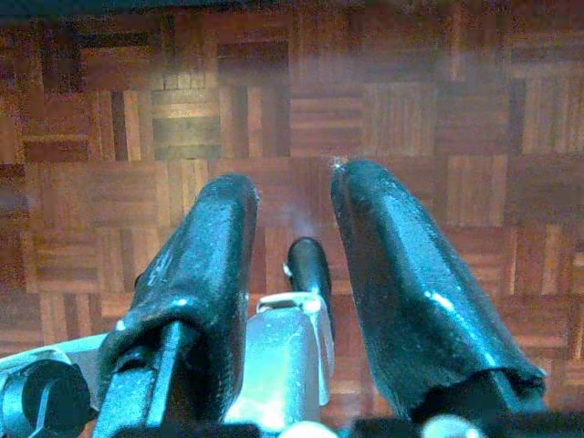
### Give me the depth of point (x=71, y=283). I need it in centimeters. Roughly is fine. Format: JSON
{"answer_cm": 75}

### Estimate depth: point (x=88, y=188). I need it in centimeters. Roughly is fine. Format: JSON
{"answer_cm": 71}

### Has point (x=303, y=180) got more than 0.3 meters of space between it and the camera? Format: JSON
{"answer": true}

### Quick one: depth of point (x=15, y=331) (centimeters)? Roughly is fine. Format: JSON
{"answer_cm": 78}

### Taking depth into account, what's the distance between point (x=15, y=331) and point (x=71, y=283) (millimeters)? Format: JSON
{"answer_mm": 180}

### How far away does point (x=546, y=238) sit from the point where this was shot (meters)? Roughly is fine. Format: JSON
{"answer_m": 0.64}

